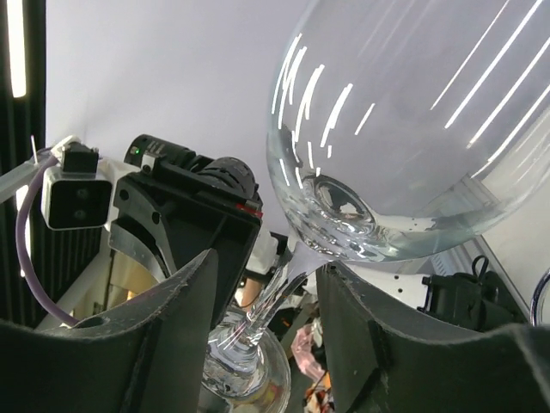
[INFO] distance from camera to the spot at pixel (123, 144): 75.9 cm.
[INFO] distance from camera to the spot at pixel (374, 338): 6.6 cm.
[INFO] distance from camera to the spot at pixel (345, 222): 10.8 cm.
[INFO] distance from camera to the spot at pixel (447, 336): 5.8 cm.
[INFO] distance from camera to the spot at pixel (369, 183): 10.1 cm.
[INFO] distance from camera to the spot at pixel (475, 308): 46.7 cm.
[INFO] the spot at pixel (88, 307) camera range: 392.0 cm.
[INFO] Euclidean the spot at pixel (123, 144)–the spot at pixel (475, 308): 74.7 cm.
